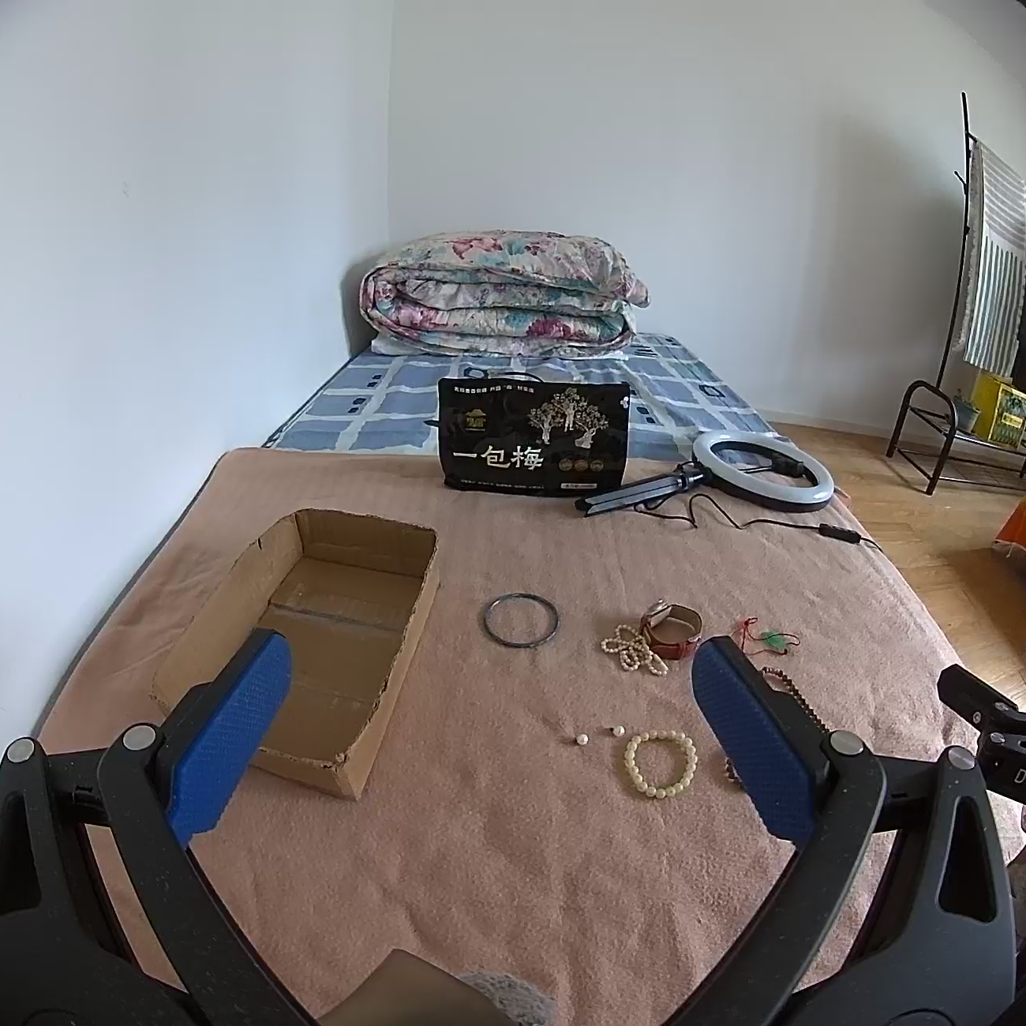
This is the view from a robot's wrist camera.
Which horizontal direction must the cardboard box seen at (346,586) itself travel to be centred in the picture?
right
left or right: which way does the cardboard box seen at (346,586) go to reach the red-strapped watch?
right
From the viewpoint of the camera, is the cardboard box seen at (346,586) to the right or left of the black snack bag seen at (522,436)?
left
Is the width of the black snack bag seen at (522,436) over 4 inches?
yes
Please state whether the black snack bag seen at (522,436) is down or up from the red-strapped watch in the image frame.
up
